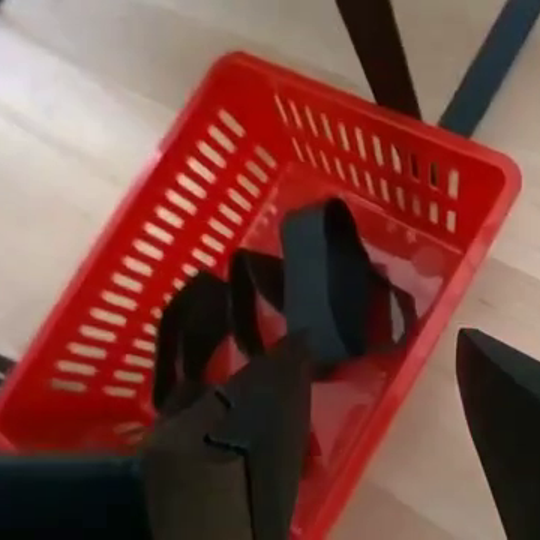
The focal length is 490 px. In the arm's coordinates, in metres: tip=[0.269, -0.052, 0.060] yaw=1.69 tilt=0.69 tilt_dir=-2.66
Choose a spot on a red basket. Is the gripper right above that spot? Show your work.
Red basket: pixel (182, 239)
Where the gripper would land: (405, 358)
Error right in the image ≈ -0.087 m
Error up in the image ≈ 0.049 m
Image right, in the arm's axes = (cos(yaw), sin(yaw)) = (cos(1.69), sin(1.69)) = (-0.119, 0.993)
Image up, in the arm's axes = (-sin(yaw), cos(yaw)) = (-0.993, -0.119)
Move = error right × image right + error up × image up = -0.087 × (-0.119, 0.993) + 0.049 × (-0.993, -0.119) = (-0.038, -0.092) m
Target = tip + move = (0.269, -0.052) + (-0.038, -0.092) = (0.231, -0.144) m
Distance to move = √((-0.038)² + (-0.092)²) = 0.100 m
Lined up (within 0.02 m)? 0.100 ≥ 0.02, so no
